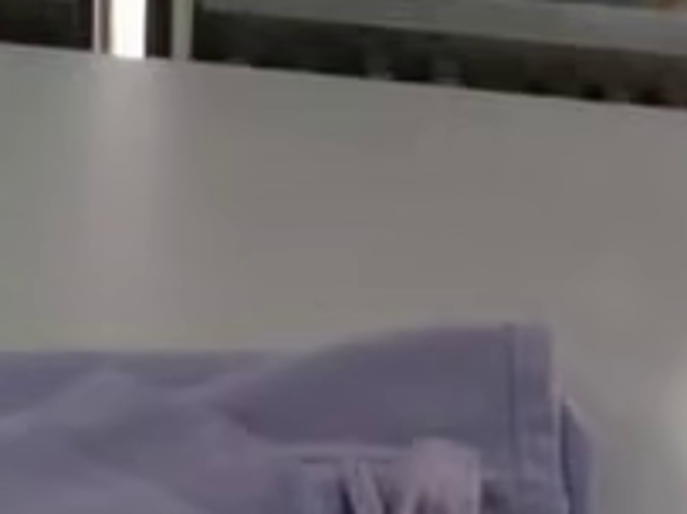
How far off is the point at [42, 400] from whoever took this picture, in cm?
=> 27 cm
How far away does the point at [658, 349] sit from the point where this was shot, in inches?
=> 14 in
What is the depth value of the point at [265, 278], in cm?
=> 36 cm
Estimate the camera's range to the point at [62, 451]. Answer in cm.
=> 25 cm
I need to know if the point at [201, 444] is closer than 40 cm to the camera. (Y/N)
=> Y
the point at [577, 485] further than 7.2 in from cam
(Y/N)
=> Y
